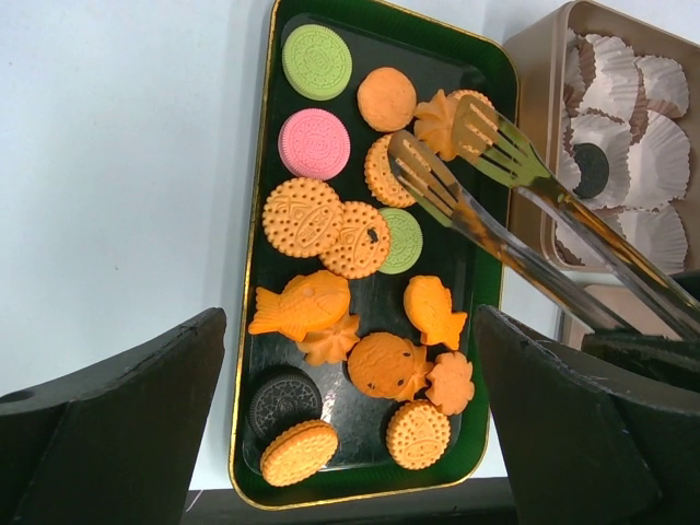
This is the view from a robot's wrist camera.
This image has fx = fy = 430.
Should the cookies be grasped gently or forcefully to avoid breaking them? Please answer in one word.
Gently
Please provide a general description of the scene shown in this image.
A dark green tray with a gold-coloured rim rests on a pale surface and holds an assortment of cookies in various shapes and colours. Metal tongs extend over the tray from the right, and dark gripper fingers are visible at the lower edge of the view. At the upper right, a beige container holds white pleated paper liners.
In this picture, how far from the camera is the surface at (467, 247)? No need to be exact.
32 cm.
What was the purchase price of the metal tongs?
The photo cannot show this.
